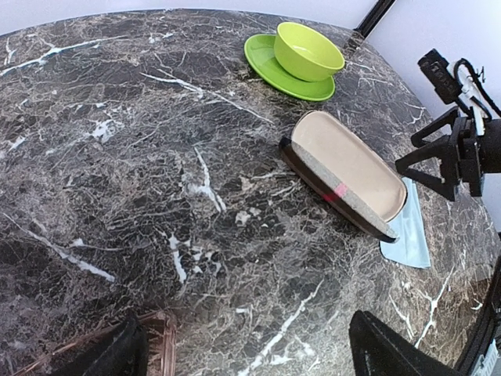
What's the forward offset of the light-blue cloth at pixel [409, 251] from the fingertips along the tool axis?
18.1 cm
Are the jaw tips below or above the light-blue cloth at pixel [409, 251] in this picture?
below
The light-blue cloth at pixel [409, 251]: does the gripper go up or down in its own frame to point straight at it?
down
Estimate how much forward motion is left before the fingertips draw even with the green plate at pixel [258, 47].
35.5 cm
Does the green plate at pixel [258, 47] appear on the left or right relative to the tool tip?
right
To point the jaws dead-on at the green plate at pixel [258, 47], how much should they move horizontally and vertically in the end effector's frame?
right: 1.8 cm, up: 13.2 cm
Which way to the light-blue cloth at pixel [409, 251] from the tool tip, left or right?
right
